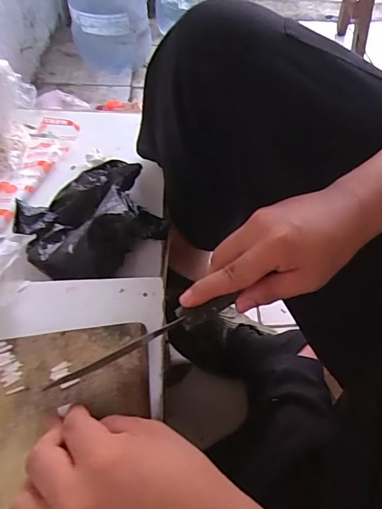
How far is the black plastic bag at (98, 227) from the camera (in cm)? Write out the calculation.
Endpoints: (12, 227), (142, 168)
Real span ≈ 18.9 cm
Span in pixels = √((142 − 12)² + (227 − 168)²) = 143 px
Focal length ≈ 420 px
Distance from the camera = focal length × real span ÷ span in pixels = 420 × 18.9 ÷ 143 = 55.5 cm
